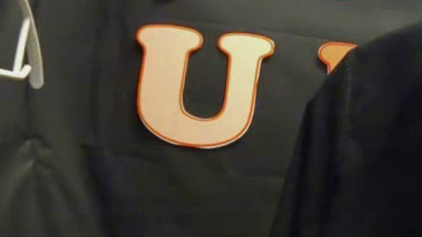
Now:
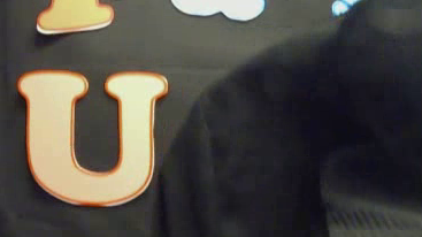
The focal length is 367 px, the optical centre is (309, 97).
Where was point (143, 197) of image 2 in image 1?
[239, 142]
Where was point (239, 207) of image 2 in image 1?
[368, 133]
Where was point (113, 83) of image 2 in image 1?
[225, 41]
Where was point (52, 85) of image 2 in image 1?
[169, 38]
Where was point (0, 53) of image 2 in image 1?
[118, 6]
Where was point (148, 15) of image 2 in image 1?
out of view
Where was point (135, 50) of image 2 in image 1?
[246, 13]
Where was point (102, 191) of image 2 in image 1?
[202, 135]
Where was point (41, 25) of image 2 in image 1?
out of view
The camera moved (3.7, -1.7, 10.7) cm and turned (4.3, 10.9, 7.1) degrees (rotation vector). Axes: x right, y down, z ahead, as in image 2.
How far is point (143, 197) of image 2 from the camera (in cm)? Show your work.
In image 1: (239, 142)
Lens distortion: too large to triangulate
Depth ≈ 65.7 cm
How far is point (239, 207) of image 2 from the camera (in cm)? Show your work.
In image 1: (368, 133)
Lens distortion: too large to triangulate
Depth ≈ 19.7 cm
